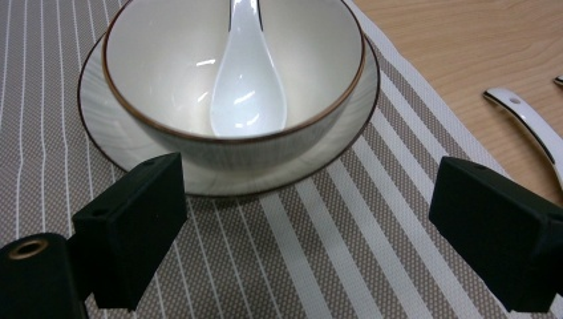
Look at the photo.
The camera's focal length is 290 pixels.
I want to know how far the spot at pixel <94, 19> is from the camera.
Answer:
25.0 centimeters
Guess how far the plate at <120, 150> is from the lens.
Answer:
14.8 centimeters
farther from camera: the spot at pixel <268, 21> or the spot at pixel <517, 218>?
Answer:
The spot at pixel <268, 21>
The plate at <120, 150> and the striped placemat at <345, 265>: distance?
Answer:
13.1 centimeters
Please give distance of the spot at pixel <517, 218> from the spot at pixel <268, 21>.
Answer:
15.1 centimeters
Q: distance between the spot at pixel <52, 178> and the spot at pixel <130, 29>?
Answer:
10.3 centimeters
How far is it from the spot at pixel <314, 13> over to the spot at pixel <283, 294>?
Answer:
14.8 centimeters
